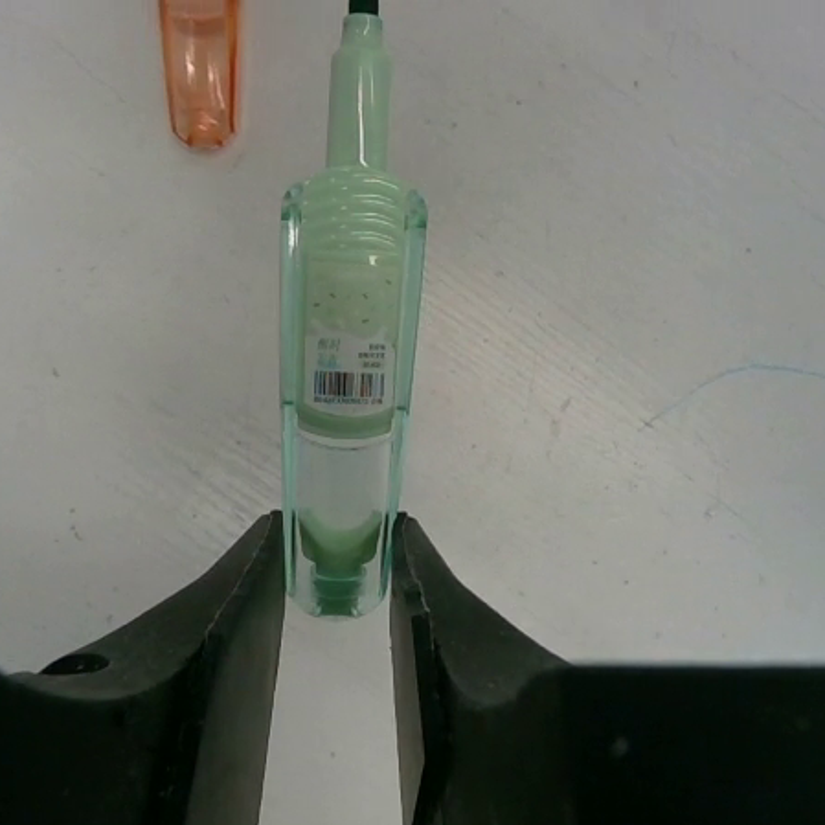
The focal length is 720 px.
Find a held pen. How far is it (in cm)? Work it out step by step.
Location: (350, 421)
Opposite edges: (280, 307), (417, 309)
Apparent size = sqrt((417 - 280)**2 + (309 - 307)**2) = 137 px
Actual size ~ 2.6 cm
Depth = focal length * actual size / apparent size = 720 * 2.6 / 137 = 13.7 cm
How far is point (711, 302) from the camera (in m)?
0.247
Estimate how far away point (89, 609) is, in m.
0.258
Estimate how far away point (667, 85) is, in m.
0.237
